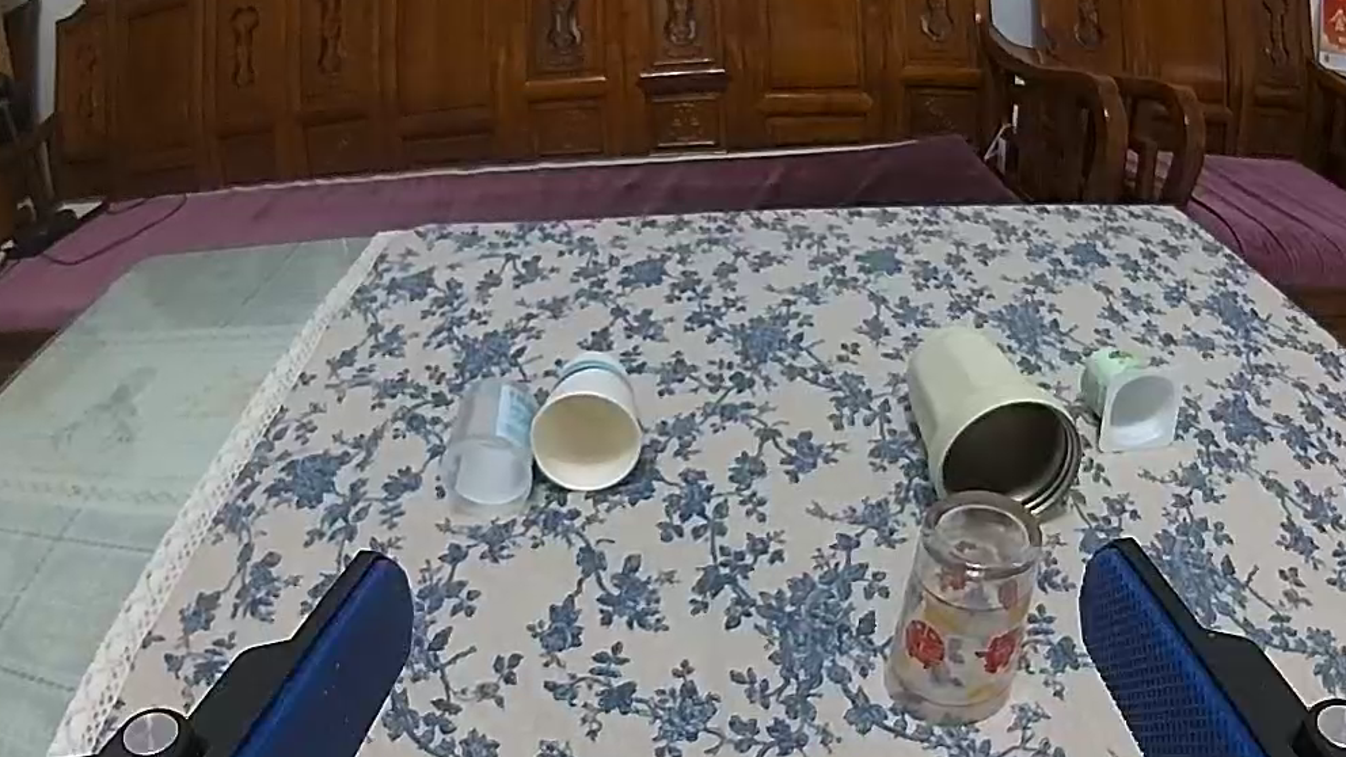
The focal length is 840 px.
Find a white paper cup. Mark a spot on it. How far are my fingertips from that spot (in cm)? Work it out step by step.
Where the fingertips would meet: at (747, 536), depth ≈ 13.1 cm
White paper cup: at (588, 440), depth ≈ 51.6 cm
Forward = object depth − fingertip depth = 51.6 − 13.1 = 38.5 cm
Right of the fingertips ≈ -10.1 cm
Down from the fingertips ≈ 4.2 cm
Total distance = √(forward² + right² + down²) = √(38.5² + (-10.1)² + 4.2²) = 40.0 cm
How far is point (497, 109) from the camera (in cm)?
152.0
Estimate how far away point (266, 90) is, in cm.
148.2
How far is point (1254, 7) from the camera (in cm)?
148.9
